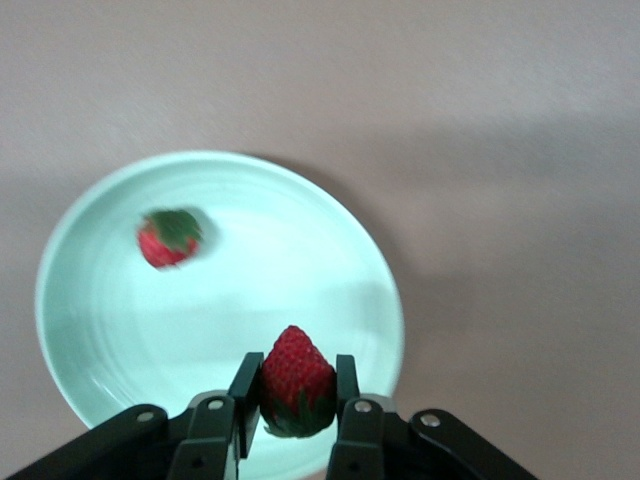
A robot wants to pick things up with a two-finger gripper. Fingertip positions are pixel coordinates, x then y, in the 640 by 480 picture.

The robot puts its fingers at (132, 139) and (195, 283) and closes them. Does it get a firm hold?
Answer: Yes

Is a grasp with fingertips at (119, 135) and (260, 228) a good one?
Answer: No

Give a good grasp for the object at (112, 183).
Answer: [[165, 139], [204, 271]]

